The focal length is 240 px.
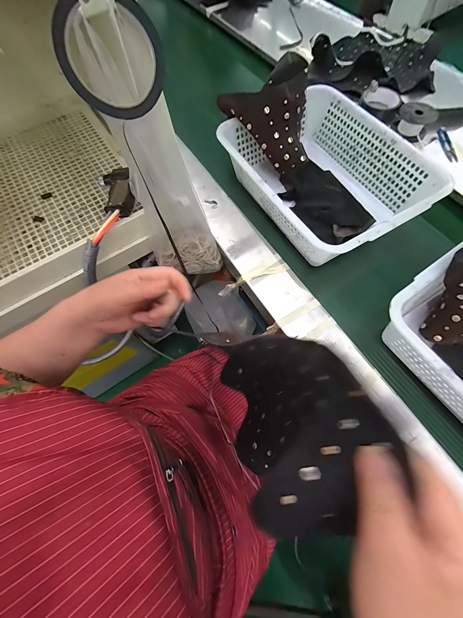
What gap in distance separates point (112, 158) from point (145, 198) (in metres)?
0.252

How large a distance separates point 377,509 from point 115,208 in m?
0.486

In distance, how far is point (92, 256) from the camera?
41.2cm

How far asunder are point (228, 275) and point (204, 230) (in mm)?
154

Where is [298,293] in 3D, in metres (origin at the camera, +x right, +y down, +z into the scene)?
(0.122, -0.029, 0.442)

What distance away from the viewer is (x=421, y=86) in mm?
656

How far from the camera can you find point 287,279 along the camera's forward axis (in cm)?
45.1

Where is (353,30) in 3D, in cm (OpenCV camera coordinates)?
(38.4, -87.6, 75.9)

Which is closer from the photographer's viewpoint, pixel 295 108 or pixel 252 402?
pixel 252 402

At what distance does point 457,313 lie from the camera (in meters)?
0.364

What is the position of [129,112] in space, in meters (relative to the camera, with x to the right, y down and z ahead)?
(-0.125, -0.241, 0.296)

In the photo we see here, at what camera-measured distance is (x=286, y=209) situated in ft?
1.446

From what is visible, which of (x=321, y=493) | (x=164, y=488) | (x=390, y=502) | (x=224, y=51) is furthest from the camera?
(x=224, y=51)

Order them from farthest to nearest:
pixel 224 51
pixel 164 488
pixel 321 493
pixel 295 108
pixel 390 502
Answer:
pixel 224 51, pixel 295 108, pixel 164 488, pixel 321 493, pixel 390 502

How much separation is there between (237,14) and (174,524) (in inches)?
58.20

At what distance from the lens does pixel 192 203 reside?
1.428 ft

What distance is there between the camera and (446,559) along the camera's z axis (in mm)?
115

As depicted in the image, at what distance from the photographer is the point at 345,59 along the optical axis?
28.85 inches

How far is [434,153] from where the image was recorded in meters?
0.549

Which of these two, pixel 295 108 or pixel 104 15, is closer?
pixel 104 15

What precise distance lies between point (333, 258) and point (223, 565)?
504mm

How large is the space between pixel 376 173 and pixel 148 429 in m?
0.655
